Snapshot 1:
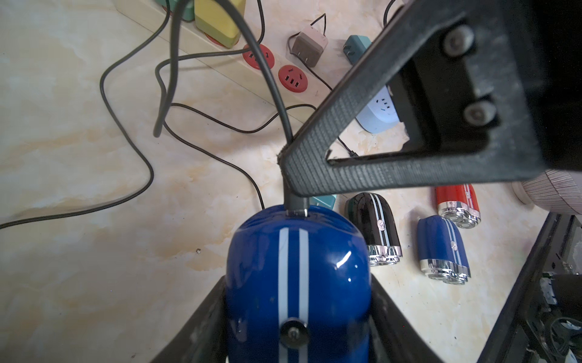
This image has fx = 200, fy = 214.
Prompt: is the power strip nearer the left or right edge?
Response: left

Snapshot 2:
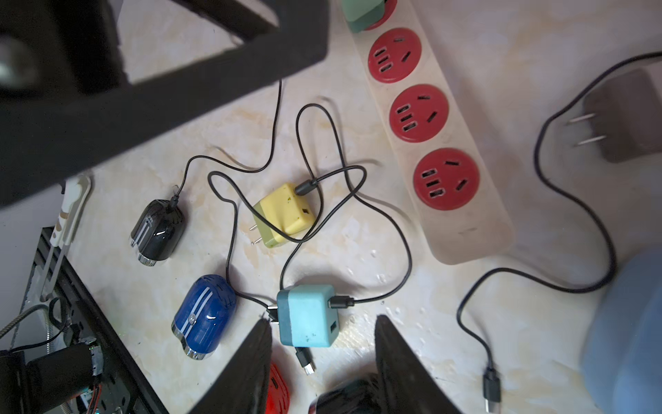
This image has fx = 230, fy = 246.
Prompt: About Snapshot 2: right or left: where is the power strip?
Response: right

